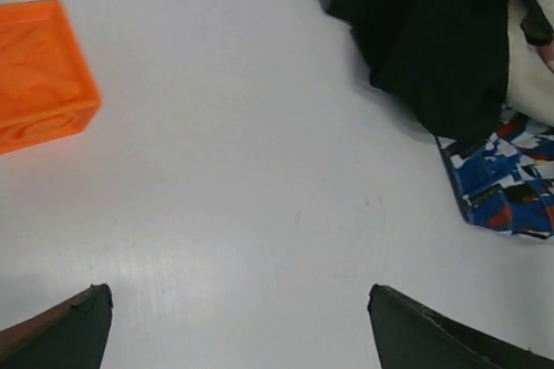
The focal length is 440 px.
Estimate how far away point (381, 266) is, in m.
0.375
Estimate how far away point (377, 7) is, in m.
0.357
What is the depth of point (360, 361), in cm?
35.5
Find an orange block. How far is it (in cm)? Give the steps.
Location: (18, 72)
Edge pixels: (3, 3), (41, 143)
Apparent size = √((41 − 3)² + (143 − 3)²) = 145 px
Actual size ≈ 6.8 cm
Distance from the camera = focal length × actual size / apparent size = 440 × 6.8 / 145 = 20.6 cm
